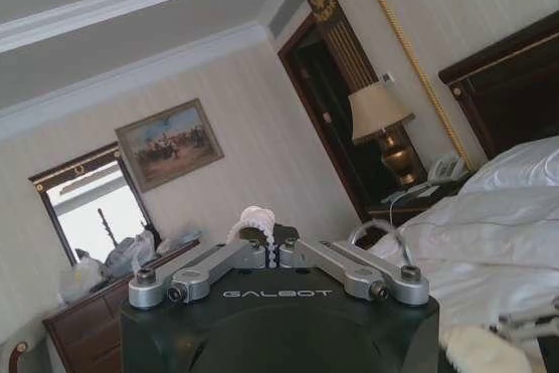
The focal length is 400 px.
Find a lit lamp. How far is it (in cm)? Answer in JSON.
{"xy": [381, 113], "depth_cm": 257.0}
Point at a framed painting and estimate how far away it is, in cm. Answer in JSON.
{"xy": [170, 144], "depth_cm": 361.6}
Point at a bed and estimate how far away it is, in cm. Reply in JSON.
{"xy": [484, 229], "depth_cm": 128.2}
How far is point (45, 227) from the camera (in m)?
3.222
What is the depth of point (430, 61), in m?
2.426
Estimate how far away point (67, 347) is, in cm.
266.8
